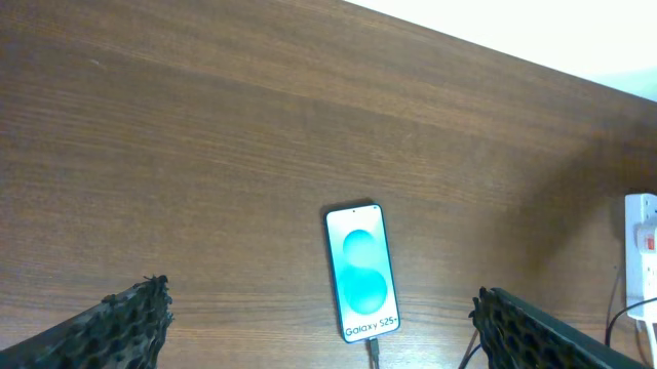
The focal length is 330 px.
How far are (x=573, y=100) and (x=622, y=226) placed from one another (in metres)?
0.231

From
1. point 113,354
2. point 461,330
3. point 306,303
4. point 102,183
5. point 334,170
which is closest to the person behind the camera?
point 113,354

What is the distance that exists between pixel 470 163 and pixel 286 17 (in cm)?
32.3

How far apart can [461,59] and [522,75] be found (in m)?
0.119

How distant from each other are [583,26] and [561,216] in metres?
0.280

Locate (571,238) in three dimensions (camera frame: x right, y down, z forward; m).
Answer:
(0.386, 0.085, 0.526)

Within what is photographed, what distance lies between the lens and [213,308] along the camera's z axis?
358 mm

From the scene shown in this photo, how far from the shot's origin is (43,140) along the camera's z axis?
0.329m

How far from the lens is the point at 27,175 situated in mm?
322

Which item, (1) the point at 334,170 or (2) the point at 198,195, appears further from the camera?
(1) the point at 334,170

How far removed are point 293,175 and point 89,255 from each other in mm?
224

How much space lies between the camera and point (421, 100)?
470 millimetres

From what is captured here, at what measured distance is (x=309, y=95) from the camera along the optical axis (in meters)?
0.420

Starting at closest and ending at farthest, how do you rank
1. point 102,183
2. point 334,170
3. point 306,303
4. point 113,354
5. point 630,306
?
point 113,354 → point 102,183 → point 306,303 → point 334,170 → point 630,306

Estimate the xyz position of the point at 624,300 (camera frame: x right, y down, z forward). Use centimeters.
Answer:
(48.8, 19.2, 54.5)

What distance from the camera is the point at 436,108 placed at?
47.7 cm

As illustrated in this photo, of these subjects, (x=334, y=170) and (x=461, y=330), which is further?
(x=461, y=330)

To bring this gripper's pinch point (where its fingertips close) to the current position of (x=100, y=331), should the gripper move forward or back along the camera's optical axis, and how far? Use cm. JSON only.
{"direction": "back", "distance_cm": 2.5}

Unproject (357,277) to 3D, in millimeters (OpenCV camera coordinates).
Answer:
(34, 111, 402)

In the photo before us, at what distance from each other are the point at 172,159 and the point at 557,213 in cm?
56.1

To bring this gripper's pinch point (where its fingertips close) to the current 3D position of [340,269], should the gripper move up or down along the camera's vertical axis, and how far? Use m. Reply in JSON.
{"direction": "down", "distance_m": 0.066}

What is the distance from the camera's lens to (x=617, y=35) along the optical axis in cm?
47.0

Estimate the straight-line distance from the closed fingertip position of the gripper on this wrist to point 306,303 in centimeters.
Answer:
31.2

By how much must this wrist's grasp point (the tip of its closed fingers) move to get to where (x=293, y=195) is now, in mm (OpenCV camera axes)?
(-42, -22, 303)

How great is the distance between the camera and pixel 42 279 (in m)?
0.315

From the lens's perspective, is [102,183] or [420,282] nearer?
[102,183]

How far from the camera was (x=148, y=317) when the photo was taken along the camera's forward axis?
0.091 metres
